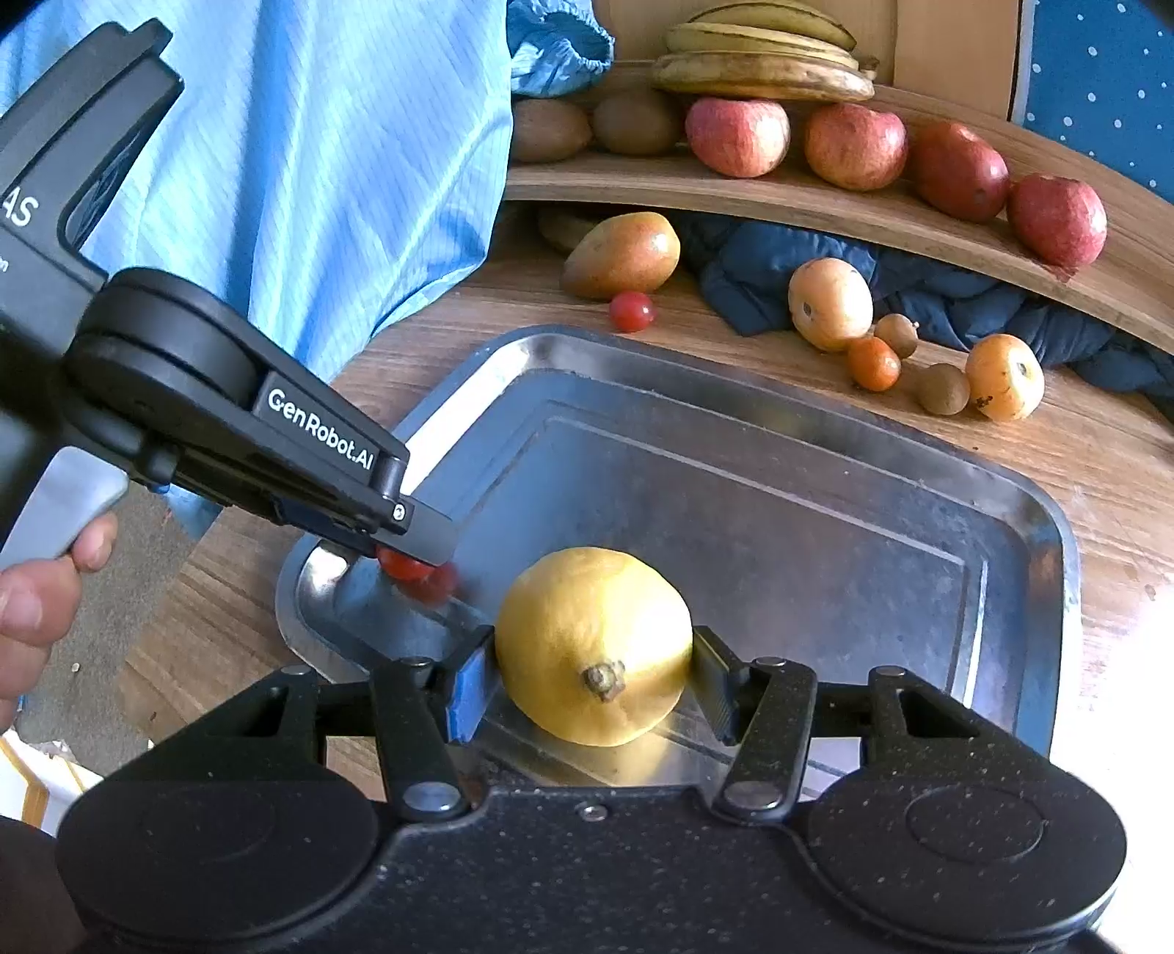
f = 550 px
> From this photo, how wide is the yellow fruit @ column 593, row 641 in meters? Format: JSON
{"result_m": 0.046}
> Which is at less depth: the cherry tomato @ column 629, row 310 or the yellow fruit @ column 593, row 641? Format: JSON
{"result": "yellow fruit"}
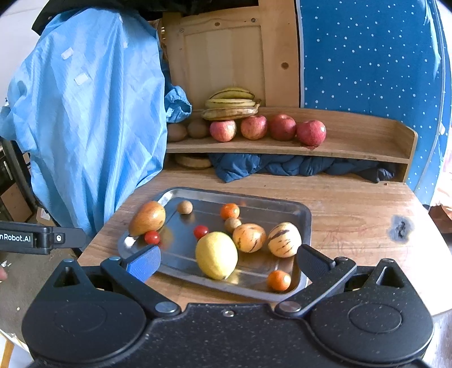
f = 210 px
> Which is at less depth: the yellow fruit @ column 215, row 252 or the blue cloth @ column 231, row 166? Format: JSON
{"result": "yellow fruit"}
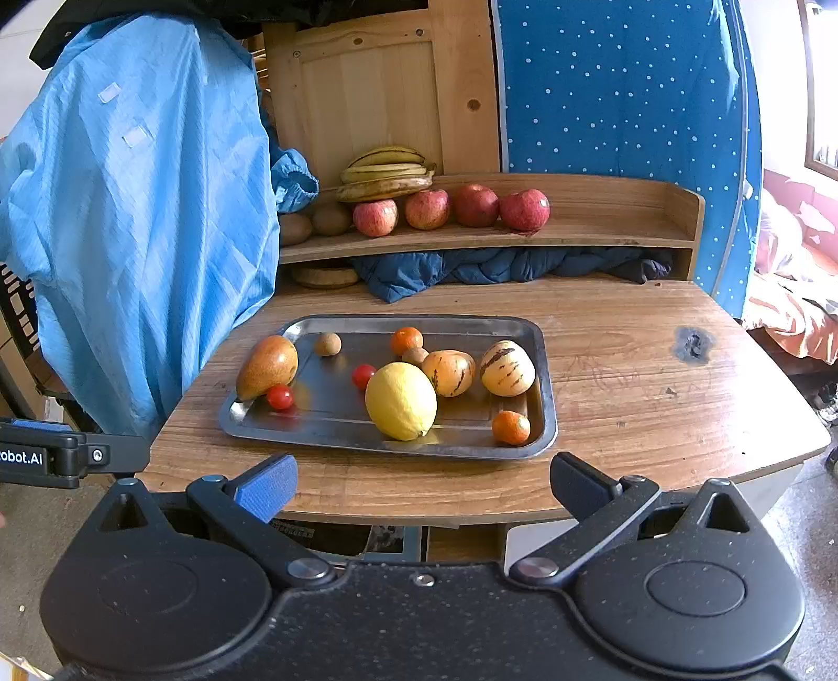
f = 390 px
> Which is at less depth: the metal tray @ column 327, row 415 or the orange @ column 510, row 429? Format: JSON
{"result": "orange"}
